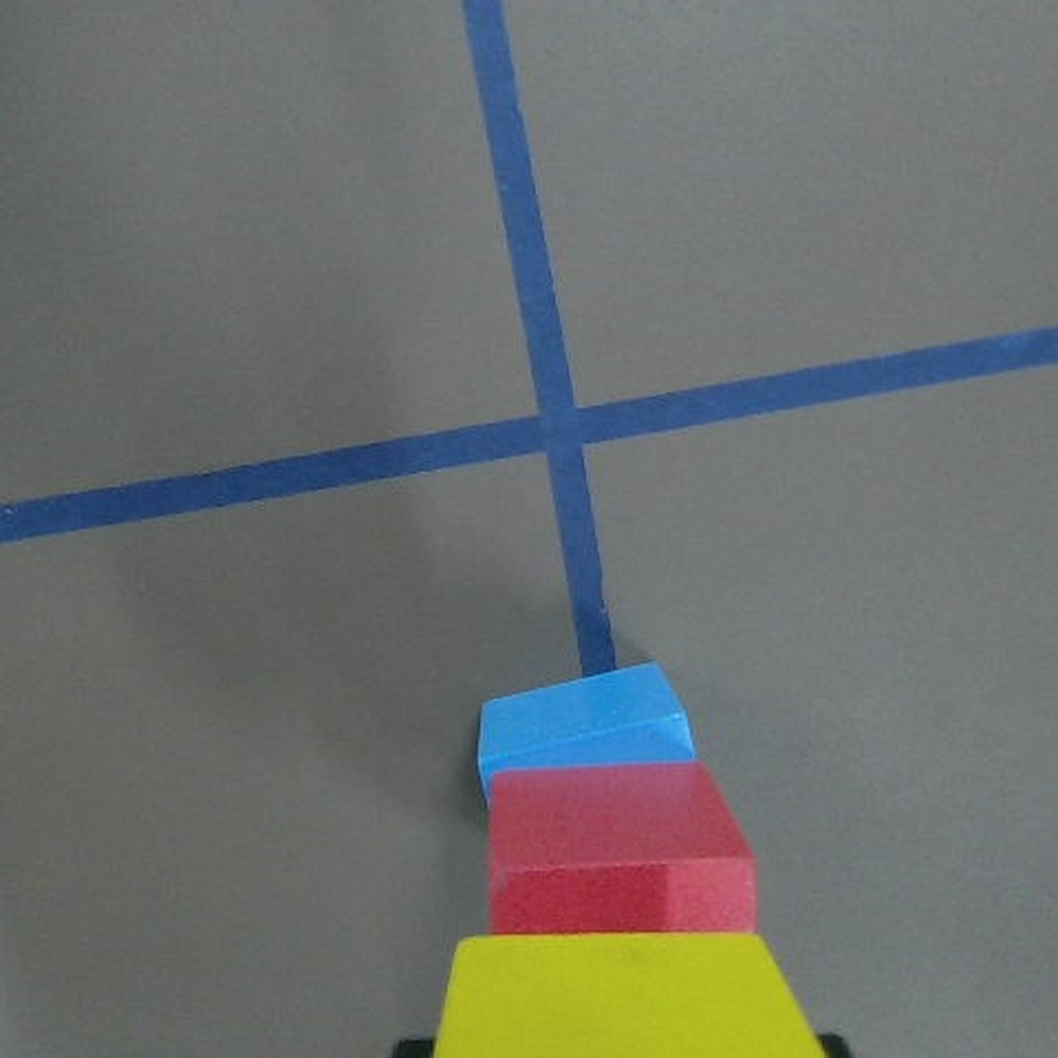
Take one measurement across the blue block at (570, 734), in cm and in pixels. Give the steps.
Actual size ≈ 5.0 cm
Opposite edges: (478, 756), (684, 708)
Size in pixels = √((684 - 478)² + (756 - 708)²) = 212 px
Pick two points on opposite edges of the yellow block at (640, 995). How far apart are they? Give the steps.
Actual size ≈ 4.8 cm
Opposite edges: (448, 995), (792, 995)
Size in pixels = 792 - 448 = 344 px
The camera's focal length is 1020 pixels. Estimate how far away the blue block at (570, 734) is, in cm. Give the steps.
Distance = focal length · actual size / size in pixels = 1020 · 5.0 / 212 = 24.1 cm
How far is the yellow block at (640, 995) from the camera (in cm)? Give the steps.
Distance = focal length · actual size / size in pixels = 1020 · 4.8 / 344 = 14.2 cm
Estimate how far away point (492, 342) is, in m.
0.27
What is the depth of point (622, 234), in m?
0.27
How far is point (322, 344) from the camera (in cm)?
27.0
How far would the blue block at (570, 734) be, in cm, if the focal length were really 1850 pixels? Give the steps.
Distance = focal length · actual size / size in pixels = 1850 · 5.0 / 212 = 43.6 cm
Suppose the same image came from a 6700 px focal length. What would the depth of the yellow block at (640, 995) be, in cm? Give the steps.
Distance = focal length · actual size / size in pixels = 6700 · 4.8 / 344 = 93.5 cm
